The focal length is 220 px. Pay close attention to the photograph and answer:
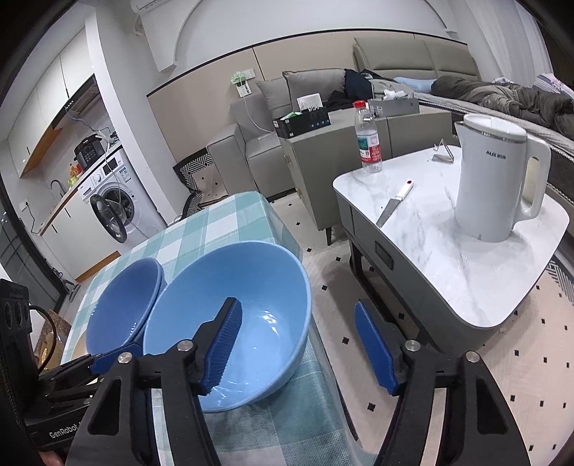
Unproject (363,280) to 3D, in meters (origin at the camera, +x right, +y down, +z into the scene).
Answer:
(0.239, 0.117, 0.766)

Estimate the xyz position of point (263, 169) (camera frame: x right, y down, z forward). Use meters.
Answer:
(-0.204, -0.479, 1.267)

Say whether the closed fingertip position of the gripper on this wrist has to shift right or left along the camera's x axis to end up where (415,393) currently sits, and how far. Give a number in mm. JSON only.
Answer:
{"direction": "right", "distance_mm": 36}

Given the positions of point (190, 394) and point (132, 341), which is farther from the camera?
point (132, 341)

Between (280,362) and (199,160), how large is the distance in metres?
2.065

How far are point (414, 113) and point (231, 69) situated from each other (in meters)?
1.611

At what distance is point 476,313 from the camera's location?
0.236 m

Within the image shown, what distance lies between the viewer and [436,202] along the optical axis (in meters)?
0.445

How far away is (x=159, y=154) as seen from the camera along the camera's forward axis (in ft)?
4.781

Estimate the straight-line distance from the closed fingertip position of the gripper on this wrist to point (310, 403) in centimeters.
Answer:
11.3

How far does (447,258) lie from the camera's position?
1.071ft

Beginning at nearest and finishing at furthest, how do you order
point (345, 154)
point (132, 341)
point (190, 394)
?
point (190, 394) < point (132, 341) < point (345, 154)

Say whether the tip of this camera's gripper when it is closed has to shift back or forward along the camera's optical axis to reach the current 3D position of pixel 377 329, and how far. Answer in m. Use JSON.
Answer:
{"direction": "back", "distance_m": 0.042}

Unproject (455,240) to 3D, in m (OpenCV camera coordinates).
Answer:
(0.309, -0.014, 0.348)

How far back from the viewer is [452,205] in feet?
1.383

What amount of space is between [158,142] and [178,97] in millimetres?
447

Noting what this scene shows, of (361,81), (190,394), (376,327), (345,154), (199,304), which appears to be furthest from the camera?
(361,81)

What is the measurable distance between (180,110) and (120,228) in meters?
1.142

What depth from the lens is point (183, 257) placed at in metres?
0.414

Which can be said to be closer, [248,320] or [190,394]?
[190,394]

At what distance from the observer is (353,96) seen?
1157 mm

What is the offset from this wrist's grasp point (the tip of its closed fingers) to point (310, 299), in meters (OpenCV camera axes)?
(0.008, -0.001, 0.018)

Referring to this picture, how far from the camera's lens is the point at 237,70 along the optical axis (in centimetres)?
138.1

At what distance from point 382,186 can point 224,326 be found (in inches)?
22.63

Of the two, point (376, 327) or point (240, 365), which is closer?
point (376, 327)

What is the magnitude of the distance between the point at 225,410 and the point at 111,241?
2.296 meters

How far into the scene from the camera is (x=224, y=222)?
18.36 inches
